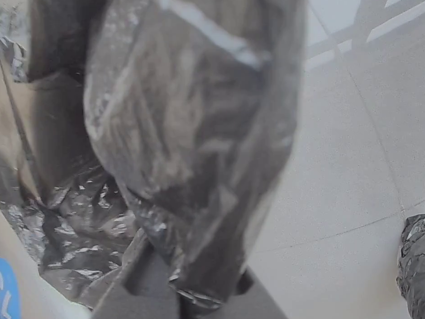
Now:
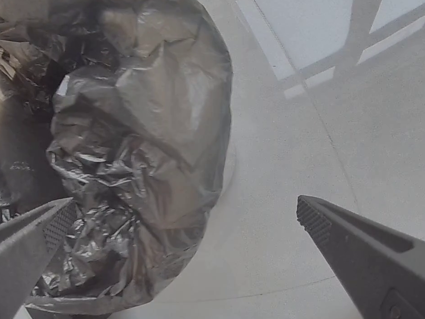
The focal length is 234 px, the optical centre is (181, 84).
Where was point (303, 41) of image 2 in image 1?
[324, 6]
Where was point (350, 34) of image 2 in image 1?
[369, 1]
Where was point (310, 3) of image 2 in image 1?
out of view
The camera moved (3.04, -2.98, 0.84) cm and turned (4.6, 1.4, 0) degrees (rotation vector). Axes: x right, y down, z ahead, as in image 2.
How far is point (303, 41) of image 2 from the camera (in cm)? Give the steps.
Match in image 1: (324, 6)
Lens distortion: too large to triangulate
Depth ~ 32.4 cm
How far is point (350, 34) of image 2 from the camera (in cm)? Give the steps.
Match in image 1: (369, 1)
Lens distortion: too large to triangulate
Depth ~ 28.9 cm
